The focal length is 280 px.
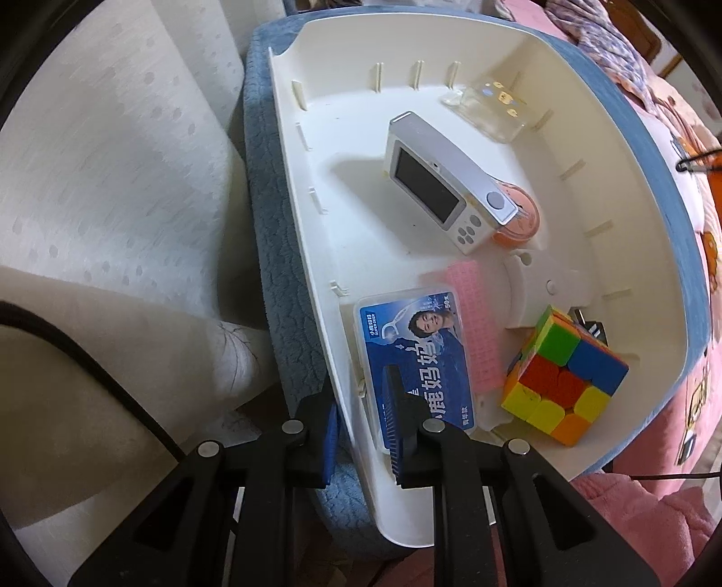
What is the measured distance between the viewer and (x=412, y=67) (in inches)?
7.63

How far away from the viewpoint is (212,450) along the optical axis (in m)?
0.060

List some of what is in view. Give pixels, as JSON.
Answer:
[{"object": "blue floss box", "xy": [415, 361]}]

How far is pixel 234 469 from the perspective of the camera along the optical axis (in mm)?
58
